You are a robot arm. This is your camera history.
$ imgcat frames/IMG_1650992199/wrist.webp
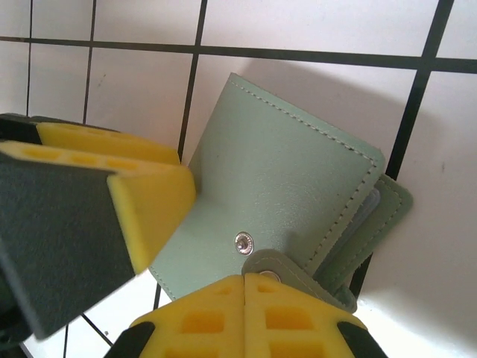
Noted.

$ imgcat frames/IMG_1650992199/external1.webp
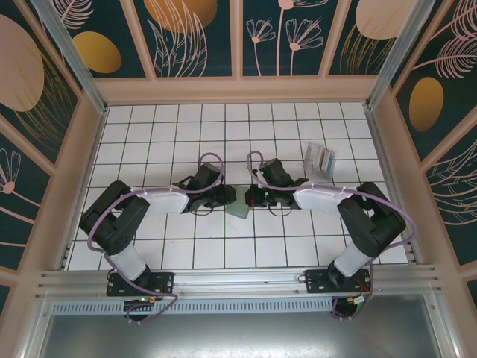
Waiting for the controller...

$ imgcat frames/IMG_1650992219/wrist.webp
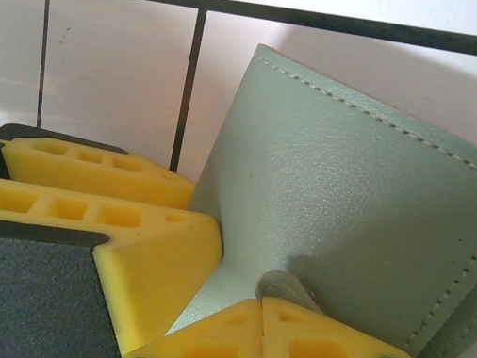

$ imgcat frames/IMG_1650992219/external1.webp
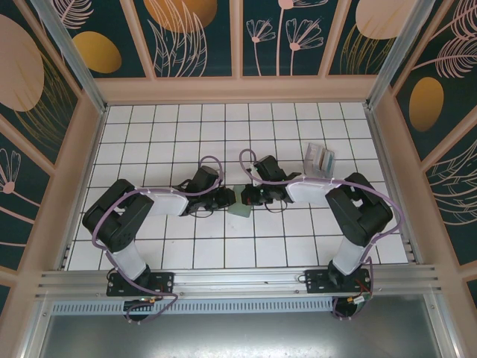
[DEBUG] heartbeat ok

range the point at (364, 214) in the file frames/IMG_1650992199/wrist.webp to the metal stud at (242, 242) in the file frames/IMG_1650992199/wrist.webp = 4 centimetres.
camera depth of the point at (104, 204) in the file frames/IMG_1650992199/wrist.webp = 9 centimetres.
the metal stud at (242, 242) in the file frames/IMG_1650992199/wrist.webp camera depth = 11 centimetres.
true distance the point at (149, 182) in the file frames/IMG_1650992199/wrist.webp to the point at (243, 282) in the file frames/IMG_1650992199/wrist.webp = 4 centimetres.
